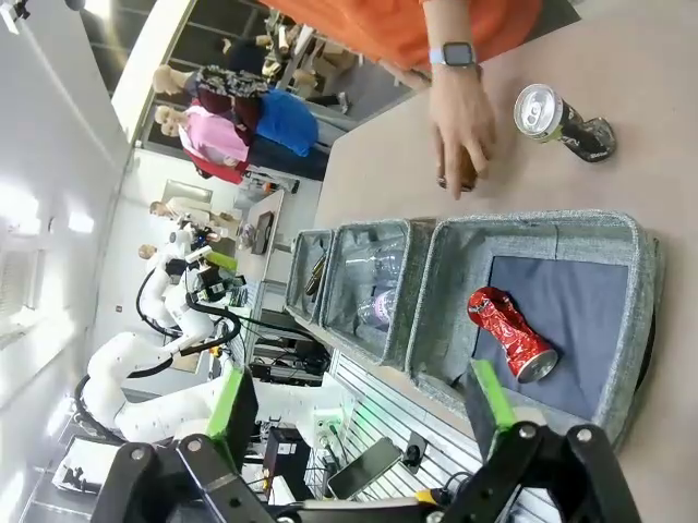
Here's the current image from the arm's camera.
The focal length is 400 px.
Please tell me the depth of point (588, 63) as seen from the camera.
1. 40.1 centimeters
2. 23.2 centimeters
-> 1
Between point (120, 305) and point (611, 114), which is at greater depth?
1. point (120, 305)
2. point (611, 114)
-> 1
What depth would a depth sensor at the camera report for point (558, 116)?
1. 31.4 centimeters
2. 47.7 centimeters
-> 1
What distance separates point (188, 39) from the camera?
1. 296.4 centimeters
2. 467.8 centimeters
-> 2
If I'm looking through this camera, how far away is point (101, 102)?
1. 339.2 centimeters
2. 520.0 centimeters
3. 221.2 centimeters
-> 1
